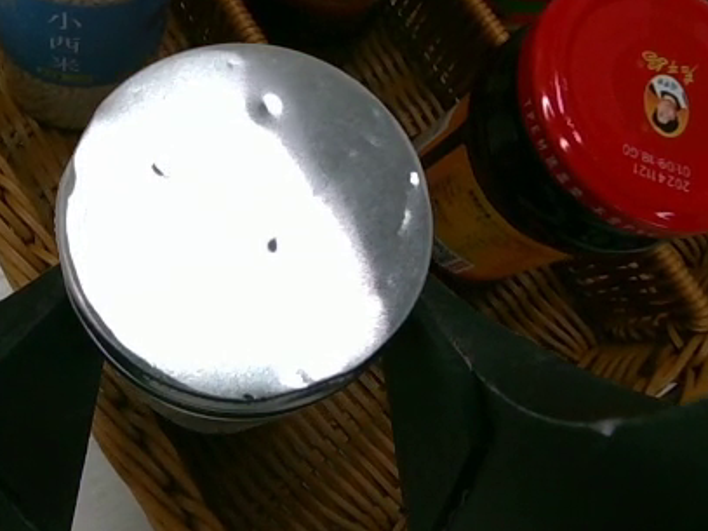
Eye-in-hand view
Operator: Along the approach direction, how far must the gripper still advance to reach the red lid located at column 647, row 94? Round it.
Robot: It's 3 cm.
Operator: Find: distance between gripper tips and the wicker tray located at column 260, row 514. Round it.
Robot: 13 cm.
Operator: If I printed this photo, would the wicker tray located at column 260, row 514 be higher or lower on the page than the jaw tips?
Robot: The wicker tray located at column 260, row 514 is lower in the photo.
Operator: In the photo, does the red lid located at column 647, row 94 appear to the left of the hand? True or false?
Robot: False
